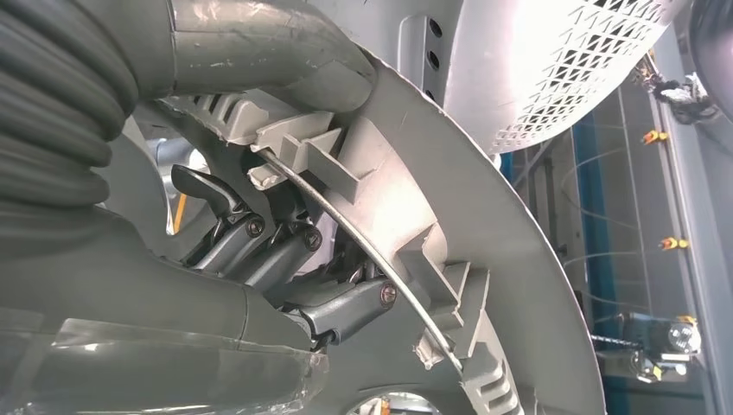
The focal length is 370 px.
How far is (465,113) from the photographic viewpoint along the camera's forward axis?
203 mm

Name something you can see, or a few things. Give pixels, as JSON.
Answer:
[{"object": "cover", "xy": [484, 225]}]

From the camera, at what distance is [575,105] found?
0.22 meters
